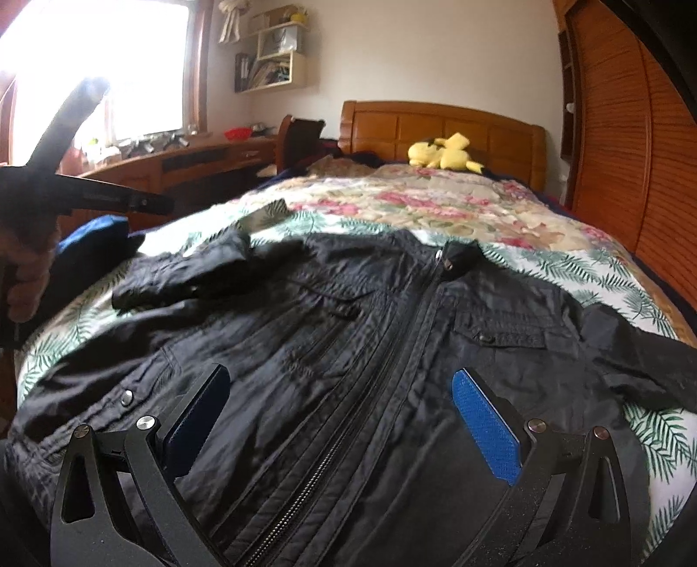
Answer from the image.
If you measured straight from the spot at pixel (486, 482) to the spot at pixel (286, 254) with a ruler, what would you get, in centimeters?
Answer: 36.9 centimeters
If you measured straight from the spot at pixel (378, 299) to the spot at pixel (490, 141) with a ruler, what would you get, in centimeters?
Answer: 168.6 centimeters
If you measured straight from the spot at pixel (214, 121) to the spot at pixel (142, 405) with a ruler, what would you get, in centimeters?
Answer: 208.3 centimeters
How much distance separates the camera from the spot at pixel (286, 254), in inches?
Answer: 15.5 inches
